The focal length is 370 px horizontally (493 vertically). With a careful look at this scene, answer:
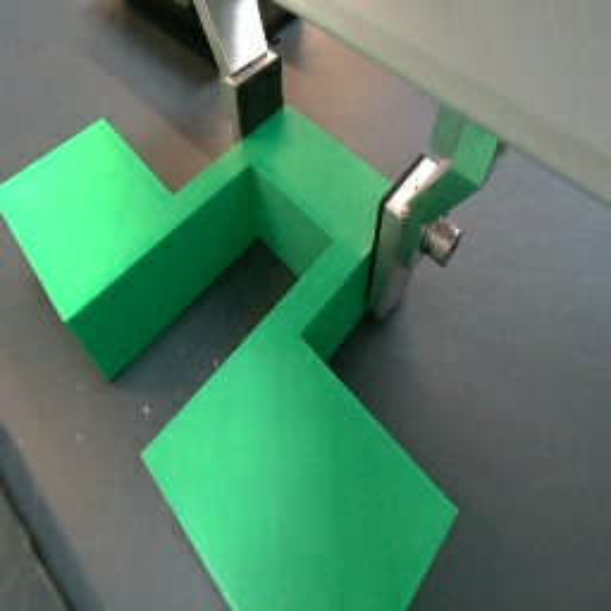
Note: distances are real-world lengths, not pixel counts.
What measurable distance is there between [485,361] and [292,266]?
78 millimetres

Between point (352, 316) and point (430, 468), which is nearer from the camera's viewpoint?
point (430, 468)

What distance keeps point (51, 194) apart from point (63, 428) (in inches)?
2.79

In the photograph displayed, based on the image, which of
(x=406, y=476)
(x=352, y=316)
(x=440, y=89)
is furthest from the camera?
(x=352, y=316)

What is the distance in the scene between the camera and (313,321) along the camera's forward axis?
0.393ft

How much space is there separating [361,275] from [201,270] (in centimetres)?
6.6

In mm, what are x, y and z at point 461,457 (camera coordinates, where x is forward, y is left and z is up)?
(117, -52, -36)

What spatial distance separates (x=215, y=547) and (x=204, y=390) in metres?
0.033

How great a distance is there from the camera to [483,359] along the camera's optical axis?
0.433 feet

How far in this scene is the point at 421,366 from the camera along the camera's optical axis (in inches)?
5.18

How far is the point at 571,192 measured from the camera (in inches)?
6.56

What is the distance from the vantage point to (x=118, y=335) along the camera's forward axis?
0.462ft

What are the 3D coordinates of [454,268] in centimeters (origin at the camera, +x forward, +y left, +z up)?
(15.0, -6.3, 1.1)

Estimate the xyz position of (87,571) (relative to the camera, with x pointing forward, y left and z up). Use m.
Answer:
(0.107, 0.061, -0.058)

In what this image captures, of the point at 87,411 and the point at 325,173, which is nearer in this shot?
the point at 87,411

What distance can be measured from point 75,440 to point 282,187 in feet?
0.325

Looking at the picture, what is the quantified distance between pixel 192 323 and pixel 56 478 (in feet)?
0.188

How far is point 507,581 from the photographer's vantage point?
0.103m

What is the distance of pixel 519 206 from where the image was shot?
0.164 metres

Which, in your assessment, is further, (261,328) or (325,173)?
(325,173)

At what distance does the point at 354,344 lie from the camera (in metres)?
0.137

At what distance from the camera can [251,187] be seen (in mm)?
160

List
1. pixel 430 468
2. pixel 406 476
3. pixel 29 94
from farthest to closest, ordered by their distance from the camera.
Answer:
pixel 29 94 → pixel 430 468 → pixel 406 476
